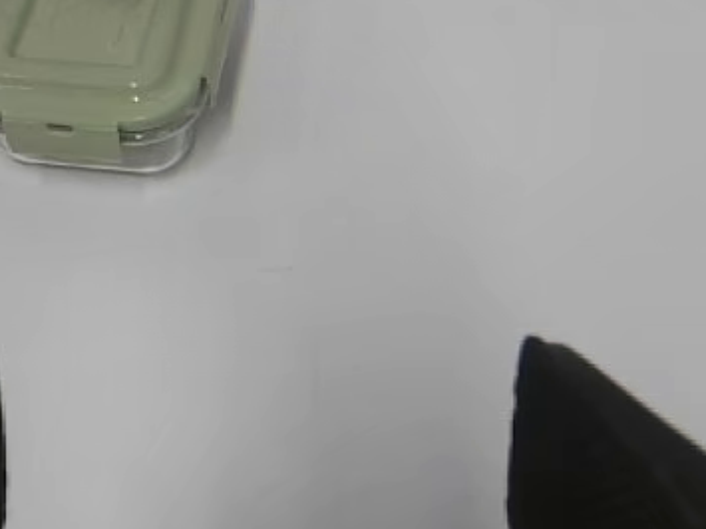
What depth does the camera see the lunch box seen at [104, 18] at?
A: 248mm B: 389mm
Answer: B
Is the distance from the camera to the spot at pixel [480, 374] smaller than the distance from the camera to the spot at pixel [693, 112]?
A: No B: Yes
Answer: B
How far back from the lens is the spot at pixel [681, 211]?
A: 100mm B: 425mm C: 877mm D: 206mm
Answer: B
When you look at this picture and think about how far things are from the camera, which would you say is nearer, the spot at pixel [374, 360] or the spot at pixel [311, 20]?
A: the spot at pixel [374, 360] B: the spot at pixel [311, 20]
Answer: A
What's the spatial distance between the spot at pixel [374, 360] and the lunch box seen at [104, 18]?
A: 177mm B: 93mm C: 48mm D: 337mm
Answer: A
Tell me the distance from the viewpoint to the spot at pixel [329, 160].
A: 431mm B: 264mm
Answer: A
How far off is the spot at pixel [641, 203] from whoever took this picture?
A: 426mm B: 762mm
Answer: A
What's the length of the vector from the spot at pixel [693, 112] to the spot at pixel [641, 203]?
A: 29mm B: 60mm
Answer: B
